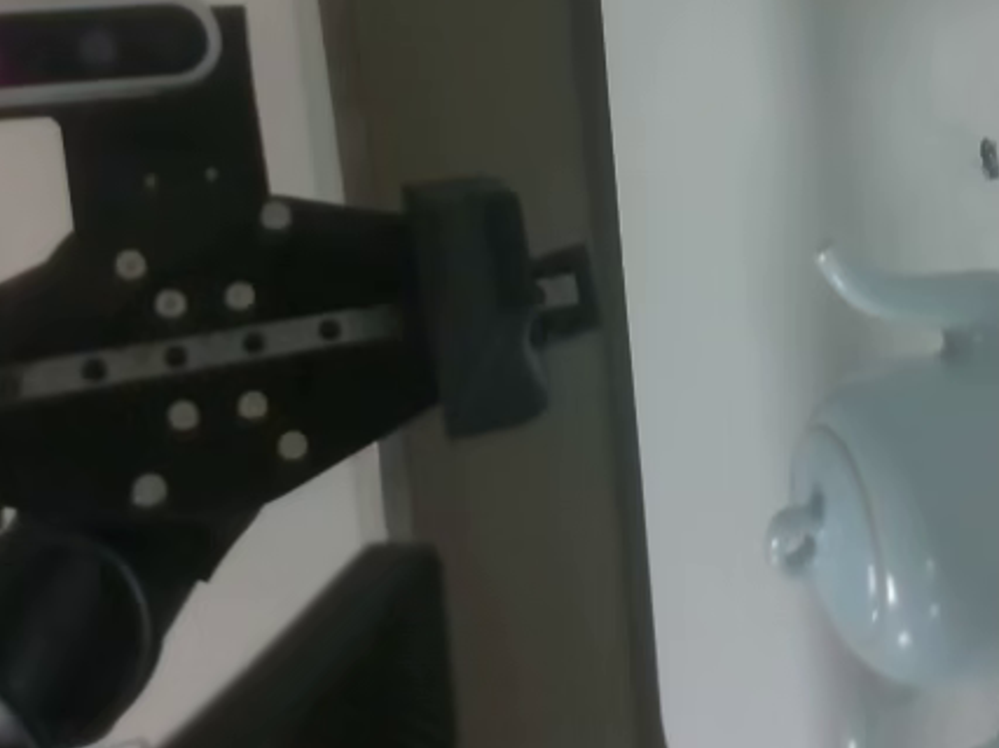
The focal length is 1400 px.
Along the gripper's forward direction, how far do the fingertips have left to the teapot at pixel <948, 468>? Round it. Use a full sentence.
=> Ignoring sideways offset, the teapot at pixel <948, 468> is ahead of the fingertips along the gripper's pointing direction by 14 cm.
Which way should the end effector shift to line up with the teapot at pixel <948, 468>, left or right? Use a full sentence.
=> Relative to my fingers, the teapot at pixel <948, 468> is on my right.
